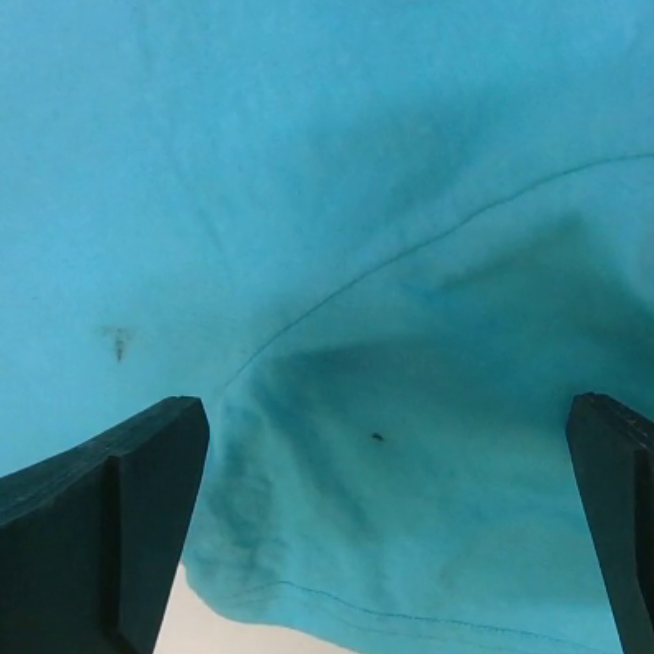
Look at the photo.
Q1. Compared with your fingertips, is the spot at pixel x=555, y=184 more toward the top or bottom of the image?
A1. Top.

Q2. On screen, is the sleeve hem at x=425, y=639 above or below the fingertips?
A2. Below.

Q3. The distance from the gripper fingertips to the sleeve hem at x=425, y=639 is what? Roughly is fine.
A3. Approximately 3 in.

